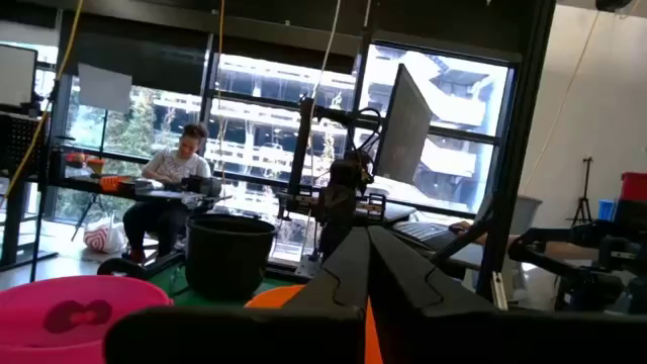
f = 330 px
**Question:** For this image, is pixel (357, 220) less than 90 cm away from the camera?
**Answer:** yes

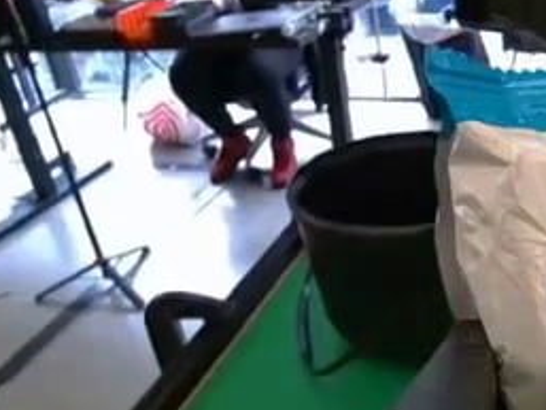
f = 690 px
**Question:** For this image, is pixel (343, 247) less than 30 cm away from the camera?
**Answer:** no

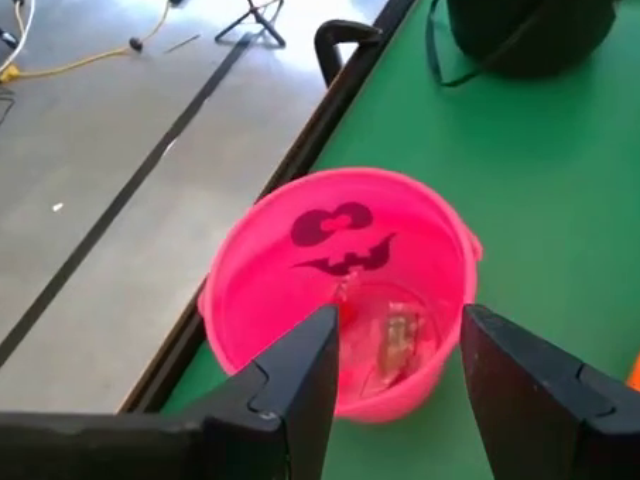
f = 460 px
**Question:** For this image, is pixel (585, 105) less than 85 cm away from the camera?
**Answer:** yes

